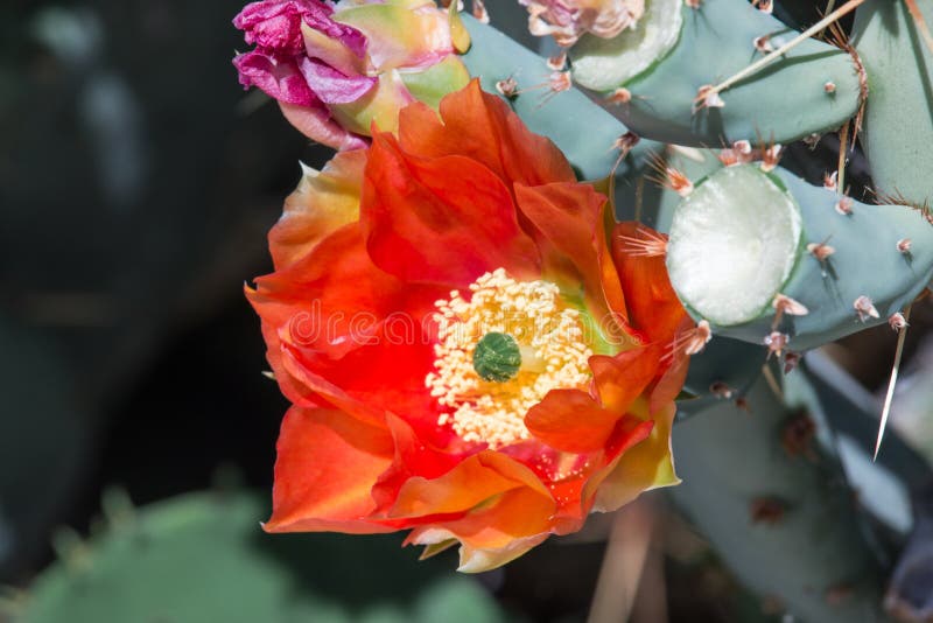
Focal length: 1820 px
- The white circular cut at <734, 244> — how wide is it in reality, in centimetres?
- The white circular cut at <734, 244>: about 2.1cm.
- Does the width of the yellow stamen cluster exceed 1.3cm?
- yes
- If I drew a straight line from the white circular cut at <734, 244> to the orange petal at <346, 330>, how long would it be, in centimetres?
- approx 6.9cm
